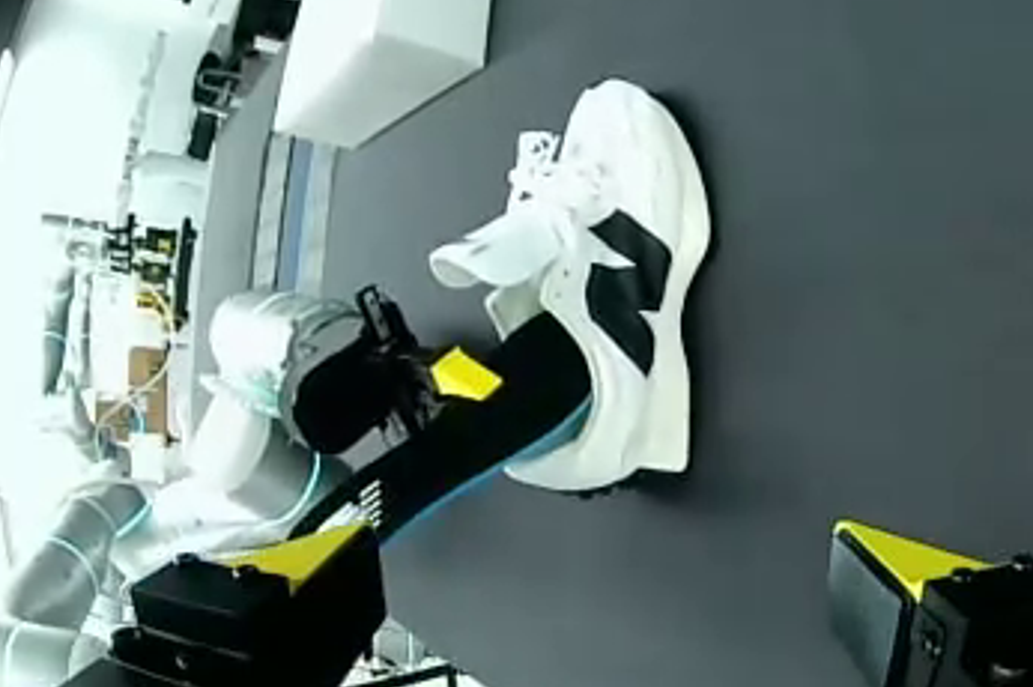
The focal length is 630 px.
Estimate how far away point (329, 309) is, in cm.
48.0
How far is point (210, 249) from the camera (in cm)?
207.0
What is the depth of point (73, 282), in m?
1.252
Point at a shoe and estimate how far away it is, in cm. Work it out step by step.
Pixel: (601, 240)
Endpoints: (533, 134), (658, 470)
Apparent size = √((658 - 533)² + (470 - 134)²) = 358 px
Actual size ≈ 24.6 cm
Distance from the camera = focal length × actual size / apparent size = 630 × 24.6 / 358 = 43.3 cm
